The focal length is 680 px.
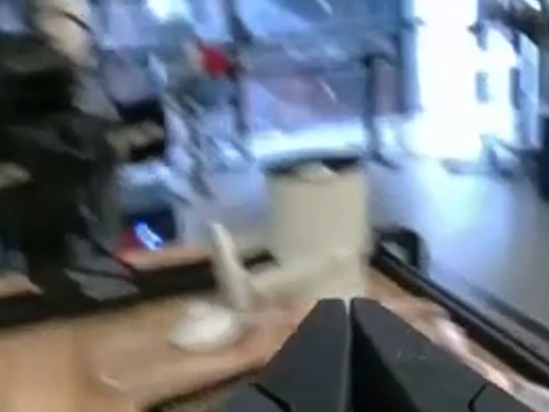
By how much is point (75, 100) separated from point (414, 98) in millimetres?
4660

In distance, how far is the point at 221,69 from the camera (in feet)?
14.744

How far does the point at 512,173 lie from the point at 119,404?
12.822 ft

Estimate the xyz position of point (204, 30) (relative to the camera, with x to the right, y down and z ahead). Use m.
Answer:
(-0.444, -1.128, 4.390)

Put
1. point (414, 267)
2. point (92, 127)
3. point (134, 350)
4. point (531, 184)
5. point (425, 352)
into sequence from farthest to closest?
point (531, 184)
point (414, 267)
point (134, 350)
point (92, 127)
point (425, 352)

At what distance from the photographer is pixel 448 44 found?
16.248ft

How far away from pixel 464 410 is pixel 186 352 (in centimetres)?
58.8

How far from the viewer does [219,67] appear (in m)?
4.483

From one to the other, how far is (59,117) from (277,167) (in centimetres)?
23.7

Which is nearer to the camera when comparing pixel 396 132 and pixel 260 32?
pixel 260 32

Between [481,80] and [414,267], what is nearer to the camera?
[414,267]

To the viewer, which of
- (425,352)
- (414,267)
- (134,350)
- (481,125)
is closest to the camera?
(425,352)

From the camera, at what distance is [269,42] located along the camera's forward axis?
4.565 m

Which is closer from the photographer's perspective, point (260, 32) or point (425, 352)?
point (425, 352)

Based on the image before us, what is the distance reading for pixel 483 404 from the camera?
0.226 feet

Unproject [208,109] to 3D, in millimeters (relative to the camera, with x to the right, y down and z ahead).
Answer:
(-431, -641, 4533)

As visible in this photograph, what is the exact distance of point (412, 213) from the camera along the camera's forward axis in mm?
3611

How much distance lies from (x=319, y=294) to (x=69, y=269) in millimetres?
276

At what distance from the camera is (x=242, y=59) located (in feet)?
14.853

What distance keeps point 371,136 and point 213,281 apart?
4.285 metres

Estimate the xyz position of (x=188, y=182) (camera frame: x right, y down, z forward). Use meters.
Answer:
(-0.509, -0.141, 4.056)

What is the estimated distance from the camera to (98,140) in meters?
0.529

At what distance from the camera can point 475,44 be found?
16.307 feet
